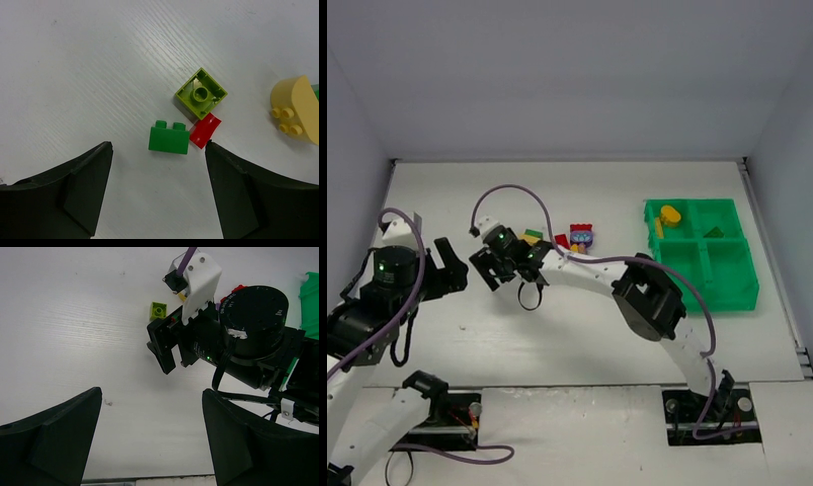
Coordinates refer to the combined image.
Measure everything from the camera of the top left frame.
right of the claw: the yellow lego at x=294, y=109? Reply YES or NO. YES.
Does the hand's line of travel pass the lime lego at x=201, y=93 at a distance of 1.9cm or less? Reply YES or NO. NO.
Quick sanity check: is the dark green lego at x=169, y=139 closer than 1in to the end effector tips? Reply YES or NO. YES.
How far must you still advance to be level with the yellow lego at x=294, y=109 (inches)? 1.0in.
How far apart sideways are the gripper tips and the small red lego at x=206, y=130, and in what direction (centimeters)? 4.3cm right or so.
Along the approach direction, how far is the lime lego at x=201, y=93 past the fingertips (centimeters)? 4.5cm along the approach axis.
